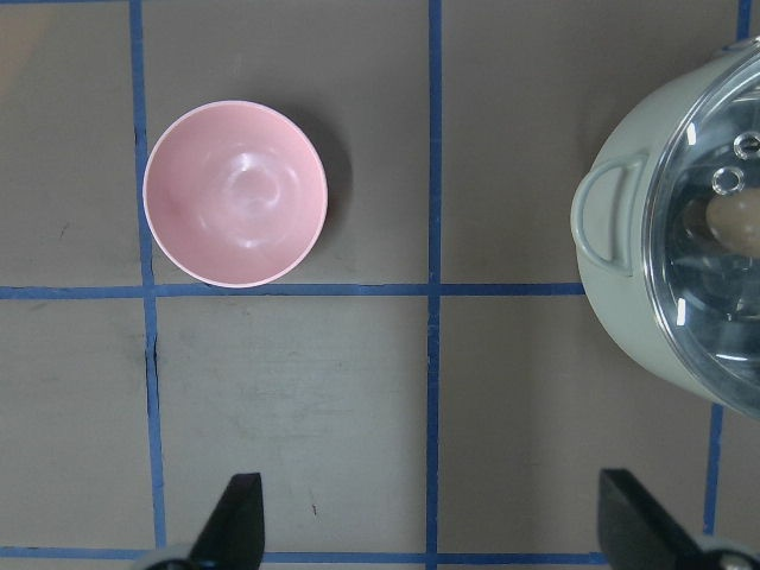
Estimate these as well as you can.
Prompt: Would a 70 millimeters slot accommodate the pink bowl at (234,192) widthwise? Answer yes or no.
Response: No.

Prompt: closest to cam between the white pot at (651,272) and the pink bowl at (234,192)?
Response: white pot

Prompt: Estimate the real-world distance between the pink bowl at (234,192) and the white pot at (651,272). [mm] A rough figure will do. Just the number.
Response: 310

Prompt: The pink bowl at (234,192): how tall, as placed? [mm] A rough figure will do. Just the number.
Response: 51

